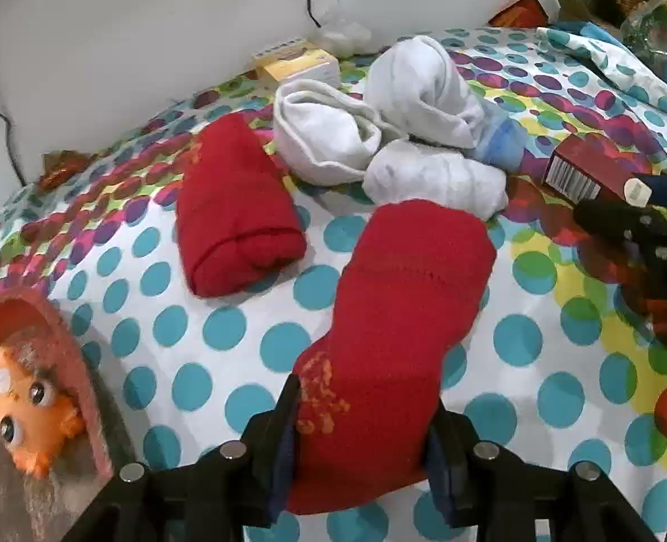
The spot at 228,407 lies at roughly fourteen centimetres from the camera.
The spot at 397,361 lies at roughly nine centimetres from the camera.
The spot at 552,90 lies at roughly twenty-two centimetres from the camera.
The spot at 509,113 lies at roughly twenty-one centimetres from the camera.
